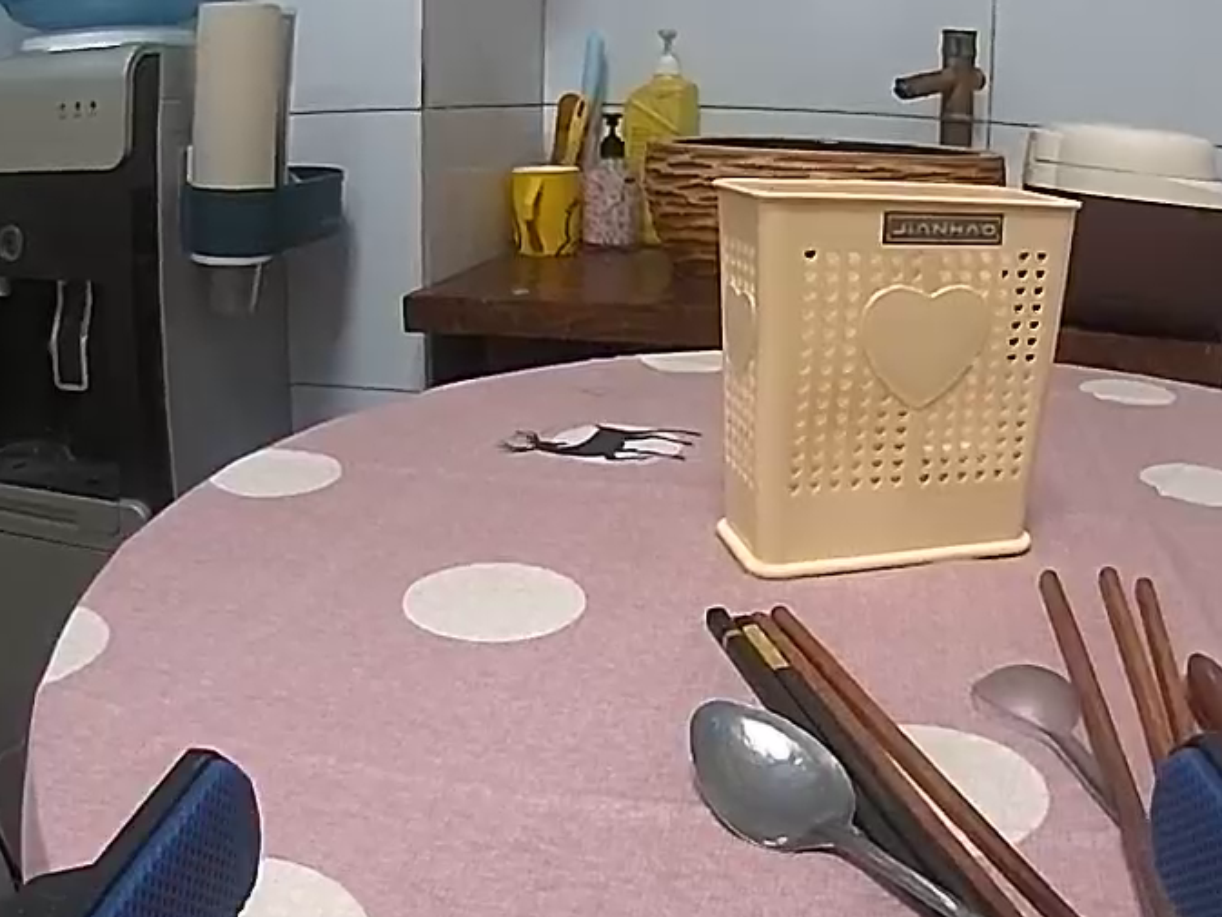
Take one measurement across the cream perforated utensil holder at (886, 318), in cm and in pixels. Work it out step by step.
Physical span ≈ 15.7 cm
Edges: (887, 565), (897, 185)
Apparent span = √((897 - 887)² + (565 - 185)²) = 380 px
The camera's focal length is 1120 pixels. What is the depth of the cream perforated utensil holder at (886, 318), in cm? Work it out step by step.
Depth = focal length · physical span / apparent span = 1120 · 15.7 / 380 = 46.3 cm
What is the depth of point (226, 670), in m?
0.355
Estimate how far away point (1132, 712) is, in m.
0.345
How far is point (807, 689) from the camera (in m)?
0.352
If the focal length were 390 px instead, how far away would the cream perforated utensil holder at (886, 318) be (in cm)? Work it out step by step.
Depth = focal length · physical span / apparent span = 390 · 15.7 / 380 = 16.1 cm
